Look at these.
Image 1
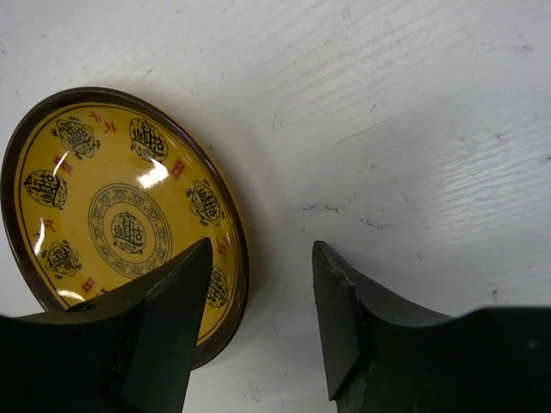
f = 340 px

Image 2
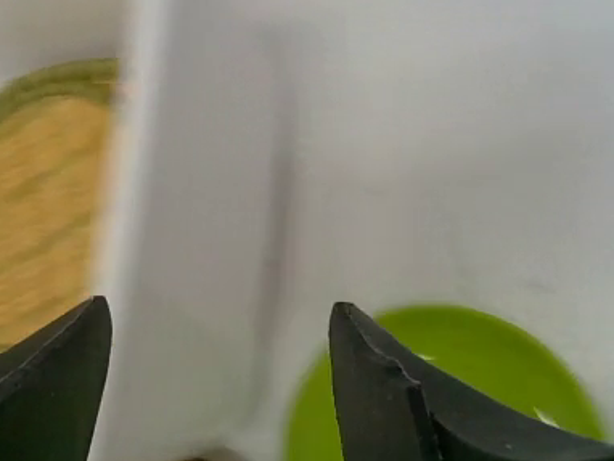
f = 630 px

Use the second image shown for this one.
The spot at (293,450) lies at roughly 32 cm from the camera.
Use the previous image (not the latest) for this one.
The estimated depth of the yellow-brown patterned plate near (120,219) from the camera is 18 cm.
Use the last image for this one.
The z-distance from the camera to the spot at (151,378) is 23 cm.
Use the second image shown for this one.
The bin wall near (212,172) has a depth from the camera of 27 cm.
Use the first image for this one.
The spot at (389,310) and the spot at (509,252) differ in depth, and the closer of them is the spot at (389,310).
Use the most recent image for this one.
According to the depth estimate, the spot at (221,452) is 35 cm from the camera.
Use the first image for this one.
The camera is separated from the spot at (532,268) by 13 cm.
